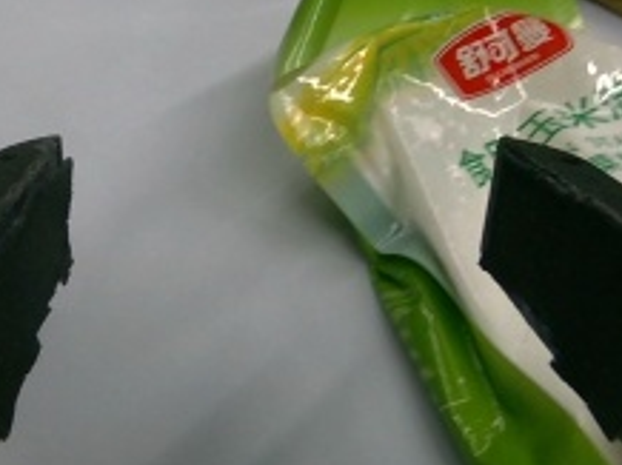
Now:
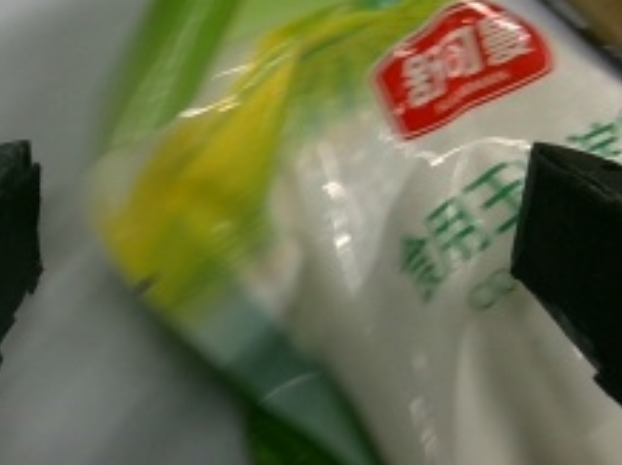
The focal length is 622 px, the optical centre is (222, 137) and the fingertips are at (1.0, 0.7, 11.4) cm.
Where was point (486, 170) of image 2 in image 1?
[529, 116]
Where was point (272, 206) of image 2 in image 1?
[375, 128]
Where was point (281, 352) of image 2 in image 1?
[388, 218]
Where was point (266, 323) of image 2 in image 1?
[376, 197]
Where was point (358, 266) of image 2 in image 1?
[428, 170]
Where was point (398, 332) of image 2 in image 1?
[457, 209]
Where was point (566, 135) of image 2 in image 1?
[591, 90]
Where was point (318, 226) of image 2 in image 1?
[402, 144]
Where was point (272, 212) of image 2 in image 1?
[376, 131]
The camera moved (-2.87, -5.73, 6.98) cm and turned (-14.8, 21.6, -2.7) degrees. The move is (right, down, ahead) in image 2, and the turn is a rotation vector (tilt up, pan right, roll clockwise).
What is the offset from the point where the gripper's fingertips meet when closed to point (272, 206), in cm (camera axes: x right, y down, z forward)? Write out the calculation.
Same point in image 1: (375, 128)
Lens distortion: small
Without the rotation = (375, 128) rotated by (14.8, -21.6, 2.7) degrees = (141, -35)
Shift in y = -35 − 206 = -241 px
Pixels from centre = -35 − 137 = -172 px
Depth = (focal length × move down − pixels from centre × move ahead) ÷ shift = (622 × (-5.73) − (-172) × 6.98) ÷ (-241) = (-3564.06 − (-1200.56)) ÷ (-241) = -2363.5 ÷ (-241) = 9.8 cm
Right of the camera = (x − centre x) × depth ÷ focal length = (272 − 222) × 9.8 ÷ 622 = 0.8 cm
Down from the camera = (y − centre y) × depth ÷ focal length = (206 − 137) × 9.8 ÷ 622 = 1.1 cm
From the fingertips = (right, down, depth) − fingertips = (0.8, 1.1, 9.8) − (1.0, 0.7, 11.4) = (-0.2, 0.4, -1.6) cm
Would closing now pinch that exact spot? yes
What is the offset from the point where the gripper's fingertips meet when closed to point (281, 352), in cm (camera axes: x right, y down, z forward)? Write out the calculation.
Same point in image 1: (388, 218)
Lens distortion: small
Without the rotation = (388, 218) rotated by (14.8, -21.6, 2.7) degrees = (148, 57)
Shift in y = 57 − 352 = -295 px
Pixels from centre = 57 − 137 = -80 px
Depth = (focal length × move down − pixels from centre × move ahead) ÷ shift = (622 × (-5.73) − (-80) × 6.98) ÷ (-295) = (-3564.06 − (-558.4)) ÷ (-295) = -3005.66 ÷ (-295) = 10.2 cm
Right of the camera = (x − centre x) × depth ÷ focal length = (281 − 222) × 10.2 ÷ 622 = 1.0 cm
Down from the camera = (y − centre y) × depth ÷ focal length = (352 − 137) × 10.2 ÷ 622 = 3.5 cm
From the fingertips = (right, down, depth) − fingertips = (1.0, 3.5, 10.2) − (1.0, 0.7, 11.4) = (0.0, 2.8, -1.2) cm
Would closing now pinch that exact spot? no
